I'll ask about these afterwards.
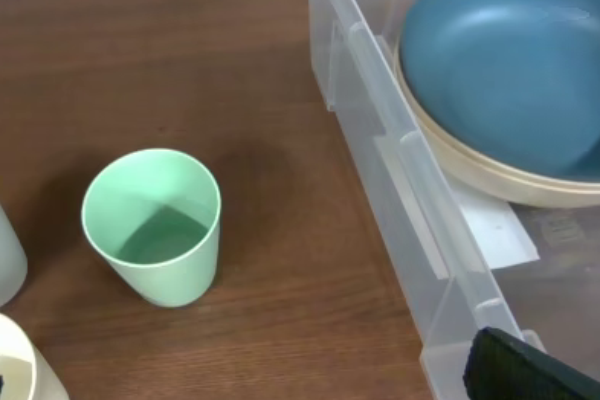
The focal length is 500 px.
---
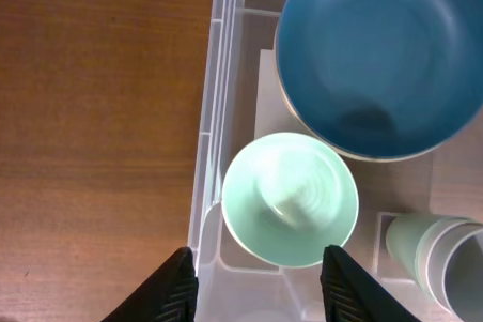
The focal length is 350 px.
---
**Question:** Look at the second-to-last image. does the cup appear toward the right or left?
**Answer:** Left

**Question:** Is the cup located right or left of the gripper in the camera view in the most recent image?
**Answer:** Right

